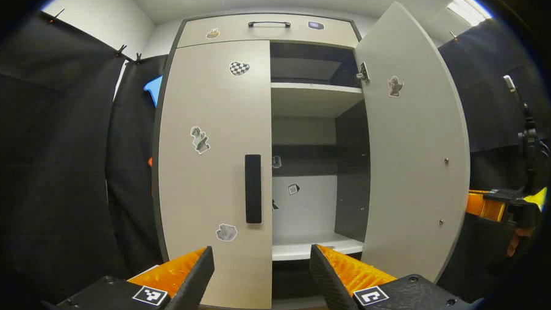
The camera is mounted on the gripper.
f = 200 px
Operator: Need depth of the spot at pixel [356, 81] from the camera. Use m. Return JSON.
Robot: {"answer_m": 0.449}
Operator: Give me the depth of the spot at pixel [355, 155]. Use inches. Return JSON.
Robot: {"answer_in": 20.8}
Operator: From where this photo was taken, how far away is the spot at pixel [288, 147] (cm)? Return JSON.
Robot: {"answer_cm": 67.2}
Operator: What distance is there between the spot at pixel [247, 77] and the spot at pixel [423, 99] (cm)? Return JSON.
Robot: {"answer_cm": 35.3}
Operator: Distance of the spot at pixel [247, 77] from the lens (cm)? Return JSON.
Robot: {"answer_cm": 40.0}
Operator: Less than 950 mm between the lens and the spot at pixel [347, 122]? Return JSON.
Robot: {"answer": true}
